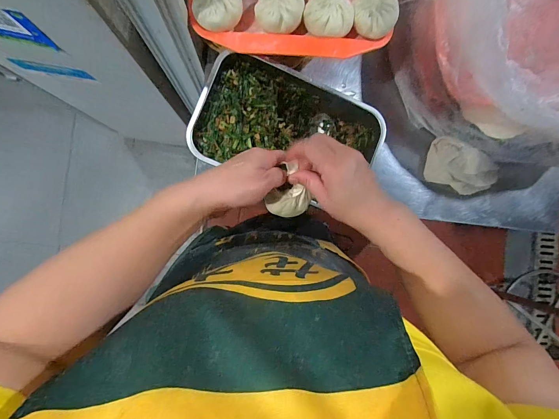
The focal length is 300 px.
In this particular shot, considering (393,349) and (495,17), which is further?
(495,17)

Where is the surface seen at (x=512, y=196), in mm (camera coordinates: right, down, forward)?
(508, -28, 621)

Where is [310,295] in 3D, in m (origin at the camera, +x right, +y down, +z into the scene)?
(0.025, 0.067, 0.237)

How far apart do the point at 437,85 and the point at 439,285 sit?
1.209ft

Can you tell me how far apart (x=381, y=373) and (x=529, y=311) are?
5.253 ft

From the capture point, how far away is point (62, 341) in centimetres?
24.2

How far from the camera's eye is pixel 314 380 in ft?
0.604

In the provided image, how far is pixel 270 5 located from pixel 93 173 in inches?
48.98

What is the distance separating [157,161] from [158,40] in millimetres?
983

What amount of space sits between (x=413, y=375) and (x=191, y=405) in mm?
127

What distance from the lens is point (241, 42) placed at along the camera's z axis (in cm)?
43.7

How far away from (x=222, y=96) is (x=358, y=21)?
223 mm

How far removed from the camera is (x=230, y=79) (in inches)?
17.82

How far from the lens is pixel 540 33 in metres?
0.517

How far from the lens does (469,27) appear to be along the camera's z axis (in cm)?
45.4

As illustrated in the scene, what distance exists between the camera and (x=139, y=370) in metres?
0.176

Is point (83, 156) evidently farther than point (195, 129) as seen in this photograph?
Yes

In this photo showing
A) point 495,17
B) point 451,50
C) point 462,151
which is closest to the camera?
point 495,17

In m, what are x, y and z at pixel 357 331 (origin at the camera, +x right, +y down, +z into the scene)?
(0.056, 0.086, 0.211)

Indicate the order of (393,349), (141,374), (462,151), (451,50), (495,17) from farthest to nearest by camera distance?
(462,151), (451,50), (495,17), (393,349), (141,374)

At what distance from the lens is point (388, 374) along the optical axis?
0.184 m

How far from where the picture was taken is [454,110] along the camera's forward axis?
0.516 metres
